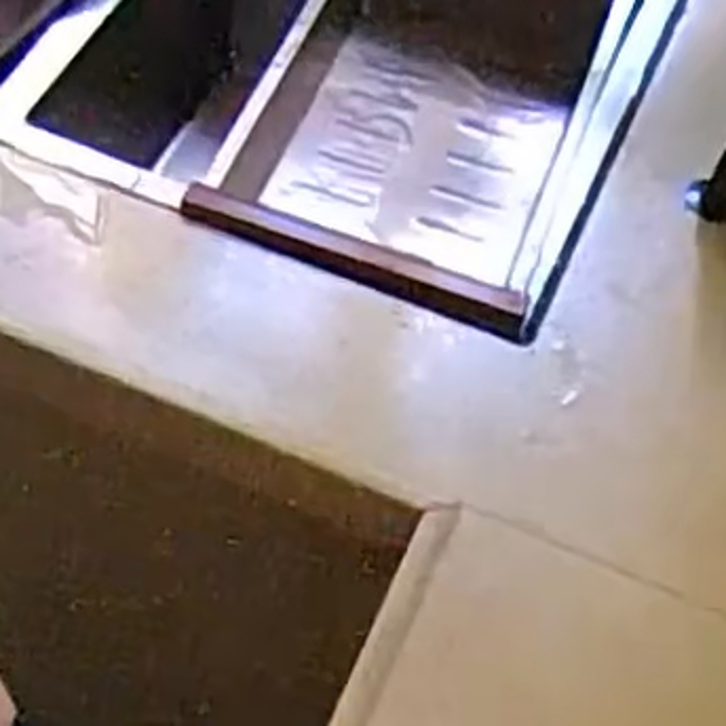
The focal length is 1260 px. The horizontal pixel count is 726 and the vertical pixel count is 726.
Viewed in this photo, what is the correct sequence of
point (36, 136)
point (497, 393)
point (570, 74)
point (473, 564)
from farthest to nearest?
1. point (570, 74)
2. point (36, 136)
3. point (497, 393)
4. point (473, 564)

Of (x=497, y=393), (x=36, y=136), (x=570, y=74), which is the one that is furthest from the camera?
(x=570, y=74)

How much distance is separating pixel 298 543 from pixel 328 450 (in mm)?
51

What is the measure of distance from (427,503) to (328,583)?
6.4 centimetres

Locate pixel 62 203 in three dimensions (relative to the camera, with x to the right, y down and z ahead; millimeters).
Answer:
(-175, -93, 732)

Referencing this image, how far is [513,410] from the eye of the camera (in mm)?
683

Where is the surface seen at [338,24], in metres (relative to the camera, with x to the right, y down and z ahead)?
(-0.021, -0.247, 0.965)

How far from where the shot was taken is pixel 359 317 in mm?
703

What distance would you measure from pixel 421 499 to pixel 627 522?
0.342ft

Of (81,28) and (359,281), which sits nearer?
(359,281)

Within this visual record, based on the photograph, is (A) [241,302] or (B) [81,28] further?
(B) [81,28]

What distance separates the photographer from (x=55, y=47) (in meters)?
0.822

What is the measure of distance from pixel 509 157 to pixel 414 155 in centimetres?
6.3

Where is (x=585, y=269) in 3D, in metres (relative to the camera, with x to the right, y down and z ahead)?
(0.122, -0.051, 0.742)

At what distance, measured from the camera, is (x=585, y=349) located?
0.715 metres

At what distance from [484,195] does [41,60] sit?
11.84 inches

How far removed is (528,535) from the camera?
64.1cm

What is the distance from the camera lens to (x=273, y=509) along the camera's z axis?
2.109 feet

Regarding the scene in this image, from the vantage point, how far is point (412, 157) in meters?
0.890

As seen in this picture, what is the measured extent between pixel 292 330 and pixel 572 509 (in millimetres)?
175

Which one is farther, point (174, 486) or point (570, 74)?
point (570, 74)

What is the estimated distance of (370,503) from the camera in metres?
0.639

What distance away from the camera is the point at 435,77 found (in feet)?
3.090
